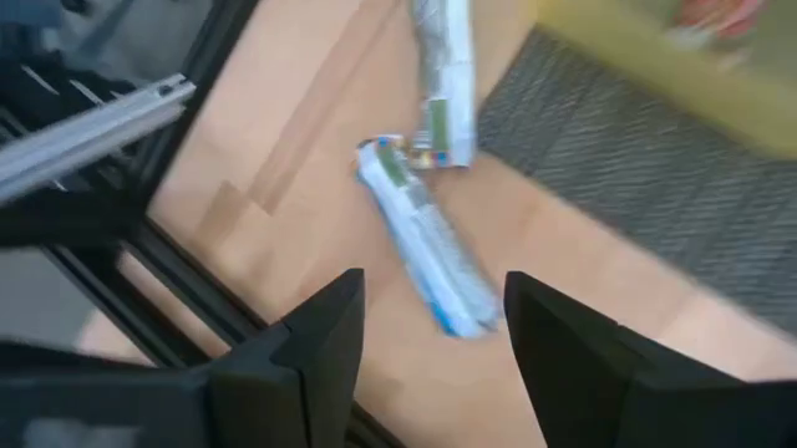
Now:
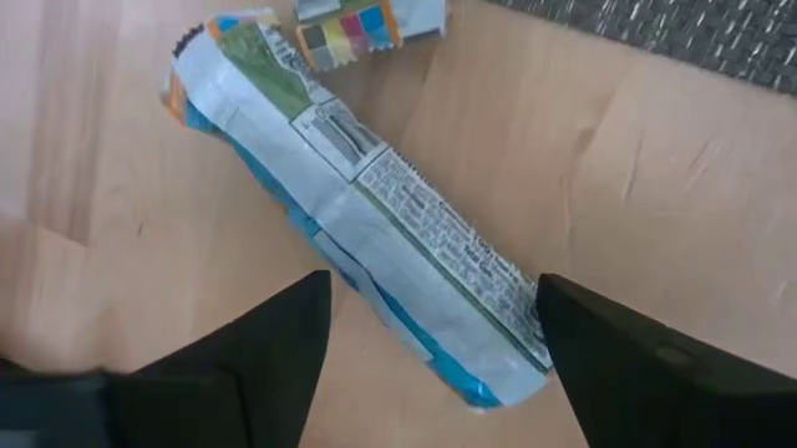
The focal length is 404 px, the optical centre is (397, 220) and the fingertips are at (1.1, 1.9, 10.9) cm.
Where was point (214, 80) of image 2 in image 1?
[371, 164]
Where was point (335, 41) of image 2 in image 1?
[425, 159]
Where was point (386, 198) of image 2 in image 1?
[428, 228]
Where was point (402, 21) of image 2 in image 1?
[453, 159]
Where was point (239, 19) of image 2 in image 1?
[387, 142]
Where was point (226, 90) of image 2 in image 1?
[375, 169]
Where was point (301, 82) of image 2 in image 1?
[405, 172]
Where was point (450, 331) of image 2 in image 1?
[441, 292]
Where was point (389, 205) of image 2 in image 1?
[428, 232]
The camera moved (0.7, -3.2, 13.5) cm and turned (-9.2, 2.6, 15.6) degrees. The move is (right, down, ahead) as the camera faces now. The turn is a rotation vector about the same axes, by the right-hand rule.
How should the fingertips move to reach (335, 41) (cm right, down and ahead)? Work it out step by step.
Same point in image 1: (425, 159)
Lens distortion: small
With the camera's turn undone = (425, 159) rotated by (9.2, -2.6, -15.6) degrees = (380, 88)
Disparity in y = 88 − 41 = 47 px
Pixels from centre = 88 − 220 = -132 px
Depth = (focal length × move down − pixels from centre × move ahead) ÷ disparity = (404 × (-3.2) − (-132) × 13.5) ÷ 47 = (-1292.8 − (-1782)) ÷ 47 = 489.2 ÷ 47 = 10.4 cm
Right of the camera = (x − centre x) × depth ÷ focal length = (335 − 397) × 10.4 ÷ 404 = -1.6 cm
Down from the camera = (y − centre y) × depth ÷ focal length = (41 − 220) × 10.4 ÷ 404 = -4.6 cm
Offset = (right, down, depth) − fingertips = (-1.6, -4.6, 10.4) − (1.1, 1.9, 10.9) = (-2.7, -6.5, -0.5) cm
Between the fingers? no
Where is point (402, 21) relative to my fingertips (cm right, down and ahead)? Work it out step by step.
Same point in image 1: (453, 159)
Lens distortion: small
With the camera's turn undone = (453, 159) rotated by (9.2, -2.6, -15.6) degrees = (408, 81)
Disparity in y = 81 − 21 = 60 px
Pixels from centre = 81 − 220 = -139 px
Depth = (focal length × move down − pixels from centre × move ahead) ÷ disparity = (404 × (-3.2) − (-139) × 13.5) ÷ 60 = (-1292.8 − (-1876.5)) ÷ 60 = 583.7 ÷ 60 = 9.7 cm
Right of the camera = (x − centre x) × depth ÷ focal length = (402 − 397) × 9.7 ÷ 404 = 0.1 cm
Down from the camera = (y − centre y) × depth ÷ focal length = (21 − 220) × 9.7 ÷ 404 = -4.8 cm
Offset = (right, down, depth) − fingertips = (0.1, -4.8, 9.7) − (1.1, 1.9, 10.9) = (-1.0, -6.7, -1.2) cm
Between the fingers? no
